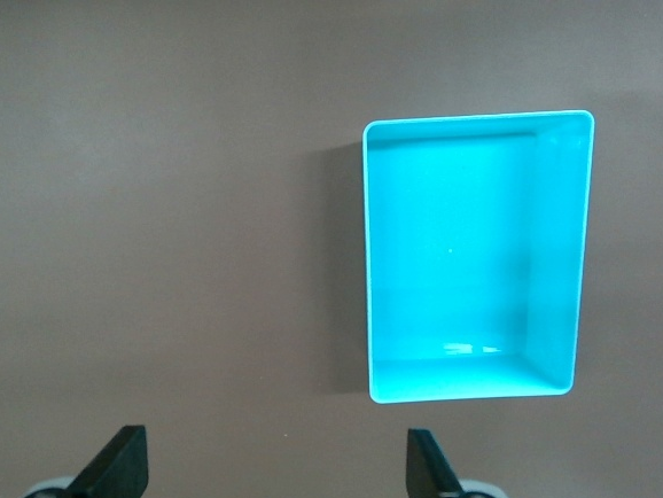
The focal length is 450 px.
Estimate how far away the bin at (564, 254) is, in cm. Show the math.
True size: about 25.5 cm
Edges: (366, 260), (584, 254)
Size in pixels = sqrt((584 - 366)^2 + (260 - 254)^2) = 218 px
Depth = focal length * true size / size in pixels = 450 * 25.5 / 218 = 52.6 cm
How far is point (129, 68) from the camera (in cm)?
55.0
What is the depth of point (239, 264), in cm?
59.9
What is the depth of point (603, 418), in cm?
63.6
